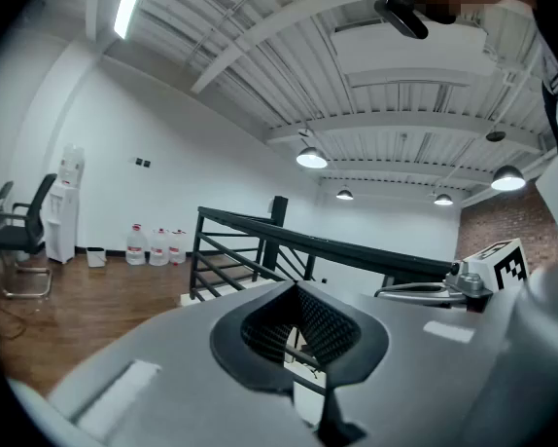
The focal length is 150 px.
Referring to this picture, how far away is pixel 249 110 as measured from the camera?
7.657 ft

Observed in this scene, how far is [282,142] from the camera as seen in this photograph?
134.49 inches

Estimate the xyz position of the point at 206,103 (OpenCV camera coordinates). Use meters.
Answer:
(-1.216, -1.885, 1.798)

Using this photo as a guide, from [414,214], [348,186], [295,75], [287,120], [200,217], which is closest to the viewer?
[200,217]

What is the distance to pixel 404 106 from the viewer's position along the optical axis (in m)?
1.281

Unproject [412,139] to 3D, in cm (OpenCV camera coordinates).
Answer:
(256.9, -157.7, 187.9)

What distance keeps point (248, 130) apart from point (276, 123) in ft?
2.009

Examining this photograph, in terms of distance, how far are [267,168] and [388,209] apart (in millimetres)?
4335

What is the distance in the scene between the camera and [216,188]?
96.63 inches

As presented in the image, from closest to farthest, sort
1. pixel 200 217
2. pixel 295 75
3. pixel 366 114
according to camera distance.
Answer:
pixel 200 217 → pixel 295 75 → pixel 366 114

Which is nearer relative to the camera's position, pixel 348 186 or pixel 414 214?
pixel 414 214

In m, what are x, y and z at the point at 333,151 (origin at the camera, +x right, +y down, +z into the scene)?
(1.421, -1.875, 3.366)

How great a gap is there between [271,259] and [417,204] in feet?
17.000

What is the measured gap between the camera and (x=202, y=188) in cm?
226.6

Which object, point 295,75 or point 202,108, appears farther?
point 202,108

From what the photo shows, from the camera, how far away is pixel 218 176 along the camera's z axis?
2.424 meters

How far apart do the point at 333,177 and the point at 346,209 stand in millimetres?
1419

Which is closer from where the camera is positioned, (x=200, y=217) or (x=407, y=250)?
(x=200, y=217)

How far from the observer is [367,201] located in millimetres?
4767

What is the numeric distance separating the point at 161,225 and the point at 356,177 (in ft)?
18.932

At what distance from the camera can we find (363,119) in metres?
1.736

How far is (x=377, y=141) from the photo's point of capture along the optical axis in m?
2.372

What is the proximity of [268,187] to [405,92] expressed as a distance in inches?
124.72
